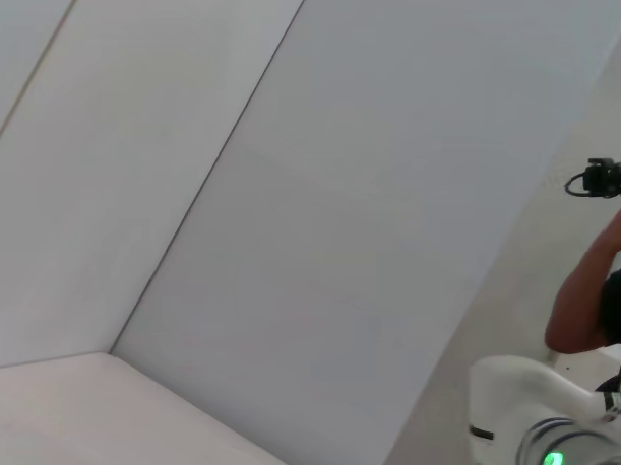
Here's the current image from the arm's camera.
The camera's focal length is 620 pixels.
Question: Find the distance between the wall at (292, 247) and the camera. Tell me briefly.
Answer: Its depth is about 793 mm.

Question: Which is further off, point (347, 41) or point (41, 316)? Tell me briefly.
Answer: Looks like point (347, 41).

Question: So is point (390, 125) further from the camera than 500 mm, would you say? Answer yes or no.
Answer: Yes.

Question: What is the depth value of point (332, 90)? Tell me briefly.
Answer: 801 mm.

